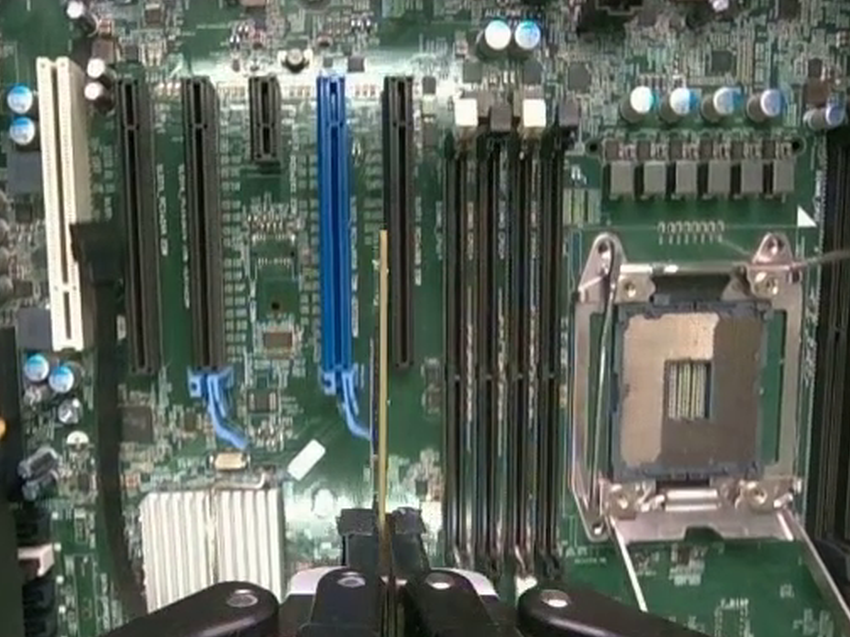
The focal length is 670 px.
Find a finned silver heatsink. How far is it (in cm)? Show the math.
Position in the image: (210, 539)
Endpoints: (143, 550), (281, 541)
Size in the image = √((281 − 143)² + (550 − 541)²) = 138 px
True size ≈ 4.5 cm
Distance from the camera = focal length × true size / size in the image = 670 × 4.5 / 138 = 21.8 cm
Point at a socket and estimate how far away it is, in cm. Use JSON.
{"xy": [686, 387], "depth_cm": 22.0}
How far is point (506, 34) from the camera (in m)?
0.201
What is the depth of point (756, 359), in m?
0.219
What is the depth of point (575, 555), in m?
0.227
